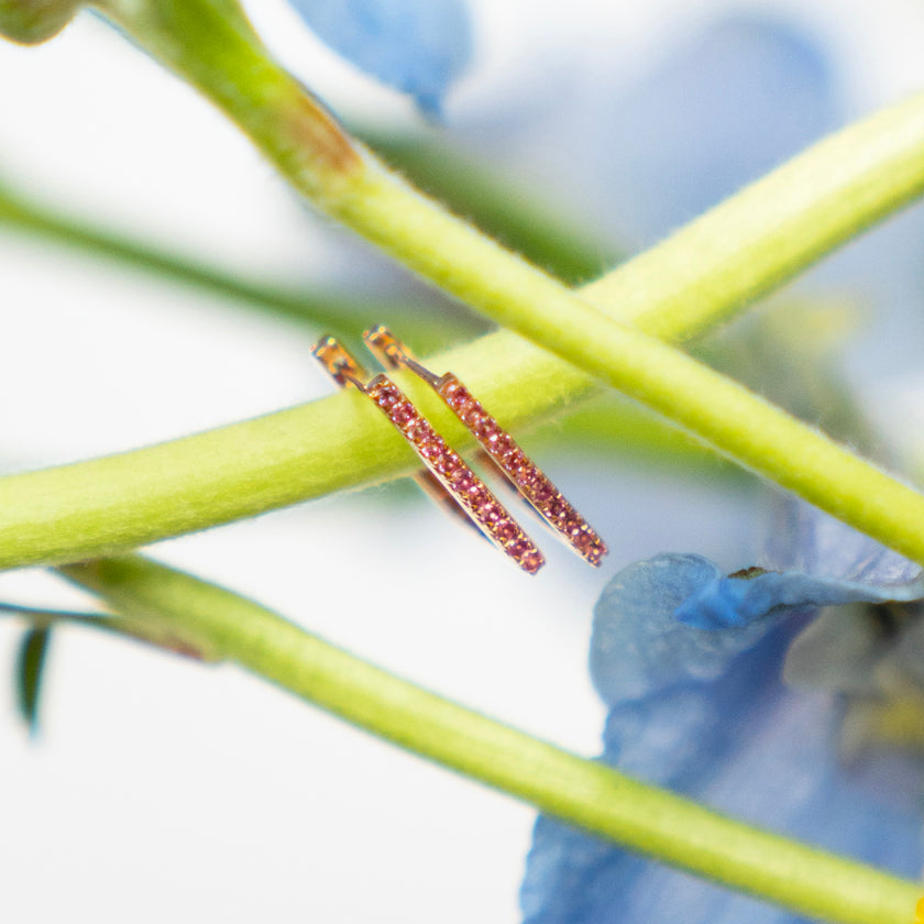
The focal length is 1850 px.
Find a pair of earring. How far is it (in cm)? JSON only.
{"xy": [448, 461], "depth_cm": 8.5}
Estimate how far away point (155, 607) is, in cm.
8.1
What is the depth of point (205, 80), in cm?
7.2
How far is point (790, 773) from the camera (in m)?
0.10
